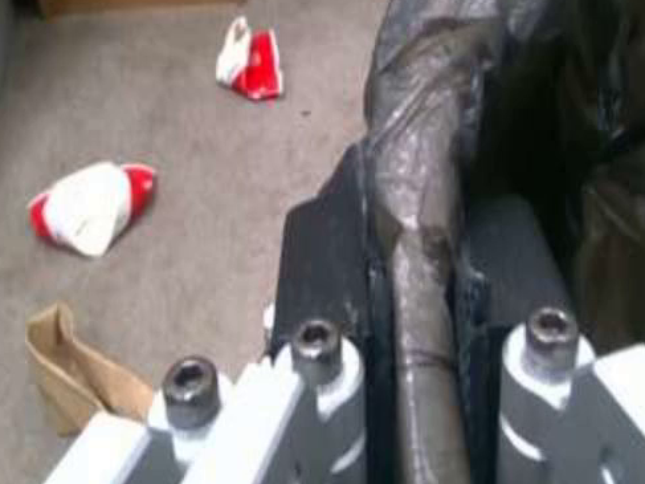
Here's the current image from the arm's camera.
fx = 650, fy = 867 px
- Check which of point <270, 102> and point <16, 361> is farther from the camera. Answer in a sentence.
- Seen from the camera, of point <270, 102> and point <16, 361> the further one is point <270, 102>.
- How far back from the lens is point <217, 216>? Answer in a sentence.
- Point <217, 216> is at a depth of 88.6 centimeters.
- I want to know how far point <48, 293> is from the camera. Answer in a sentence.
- From the viewpoint of this photo, point <48, 293> is 81.2 centimeters away.
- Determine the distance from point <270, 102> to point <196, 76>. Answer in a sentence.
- As the crow flies, point <270, 102> to point <196, 76> is 15.5 centimeters.
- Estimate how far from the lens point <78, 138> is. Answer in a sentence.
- From where the picture was taken, point <78, 138> is about 101.5 centimeters away.
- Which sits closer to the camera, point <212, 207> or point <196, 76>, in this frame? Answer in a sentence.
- Point <212, 207> and point <196, 76> differ in depth, and the closer of them is point <212, 207>.
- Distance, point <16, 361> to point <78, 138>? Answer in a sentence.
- The actual distance between point <16, 361> and point <78, 138> is close to 34.7 centimeters.
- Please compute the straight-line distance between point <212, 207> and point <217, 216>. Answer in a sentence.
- The Euclidean distance from point <212, 207> to point <217, 216> measures 1.9 centimeters.
